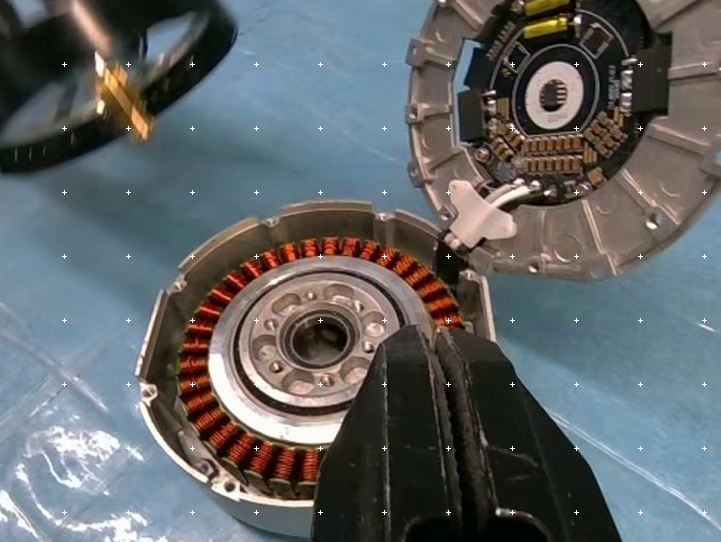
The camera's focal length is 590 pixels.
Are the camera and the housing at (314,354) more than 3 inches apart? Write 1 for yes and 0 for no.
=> 1
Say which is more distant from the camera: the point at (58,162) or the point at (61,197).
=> The point at (61,197).
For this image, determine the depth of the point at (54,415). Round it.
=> 7 inches.
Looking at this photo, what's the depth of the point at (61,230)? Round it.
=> 9 inches.
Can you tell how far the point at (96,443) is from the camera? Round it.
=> 7 inches.
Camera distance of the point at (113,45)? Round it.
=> 7 inches.
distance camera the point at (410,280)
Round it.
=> 7 inches.
